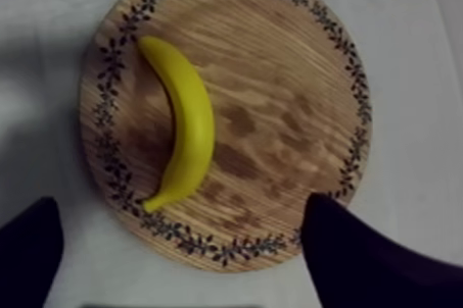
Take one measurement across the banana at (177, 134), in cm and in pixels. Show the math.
True size ~ 12.6 cm
Opposite edges: (175, 47), (179, 199)
Size in pixels = sqrt((179 - 175)**2 + (199 - 47)**2) = 152 px
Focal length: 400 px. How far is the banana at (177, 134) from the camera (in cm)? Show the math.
Depth = focal length * true size / size in pixels = 400 * 12.6 / 152 = 33.2 cm
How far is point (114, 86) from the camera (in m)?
0.328
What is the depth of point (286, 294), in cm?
37.4
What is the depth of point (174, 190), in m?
0.319
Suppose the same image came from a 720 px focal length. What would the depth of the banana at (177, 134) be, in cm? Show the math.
Depth = focal length * true size / size in pixels = 720 * 12.6 / 152 = 59.7 cm
